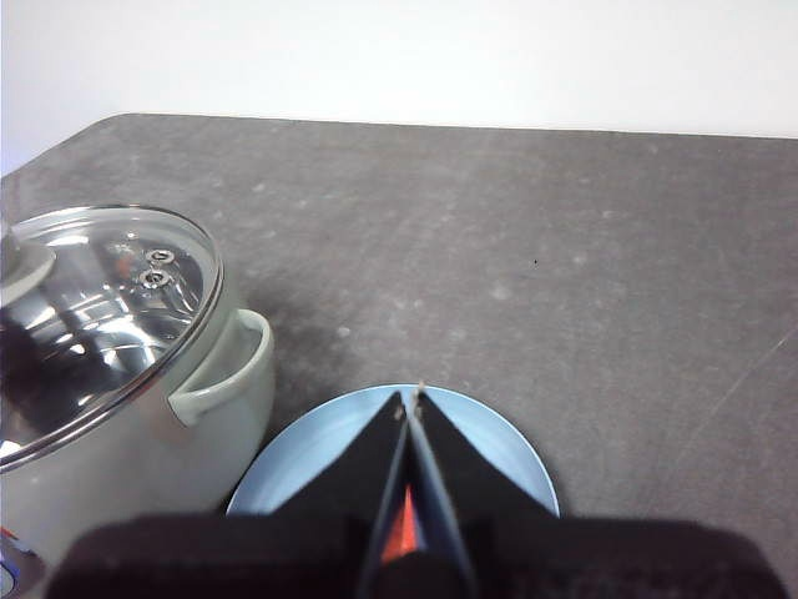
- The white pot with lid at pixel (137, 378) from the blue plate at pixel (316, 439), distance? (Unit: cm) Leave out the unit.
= 14.5
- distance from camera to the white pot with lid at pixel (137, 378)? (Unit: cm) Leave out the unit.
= 28.4
